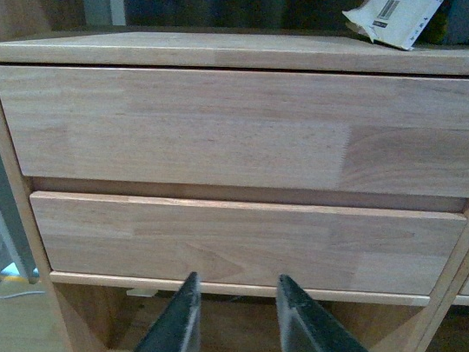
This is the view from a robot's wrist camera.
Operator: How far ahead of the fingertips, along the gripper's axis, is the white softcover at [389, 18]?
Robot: 35.8 cm.
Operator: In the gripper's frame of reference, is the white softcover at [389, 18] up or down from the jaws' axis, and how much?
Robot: Up: 6.5 cm.
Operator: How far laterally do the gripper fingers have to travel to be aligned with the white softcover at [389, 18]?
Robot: Right: 19.4 cm.
